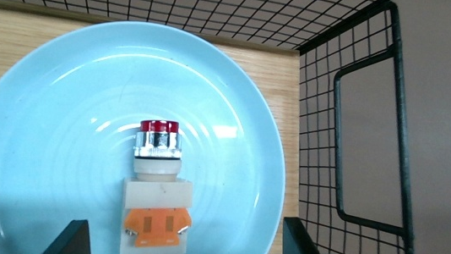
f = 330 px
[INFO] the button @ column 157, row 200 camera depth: 19.4 cm
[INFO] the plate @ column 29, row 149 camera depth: 19.0 cm
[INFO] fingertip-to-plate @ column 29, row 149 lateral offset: left by 9.5 cm
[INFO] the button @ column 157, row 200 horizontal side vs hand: left
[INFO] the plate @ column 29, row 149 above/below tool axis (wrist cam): up by 3.2 cm
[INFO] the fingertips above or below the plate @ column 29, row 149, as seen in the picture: below
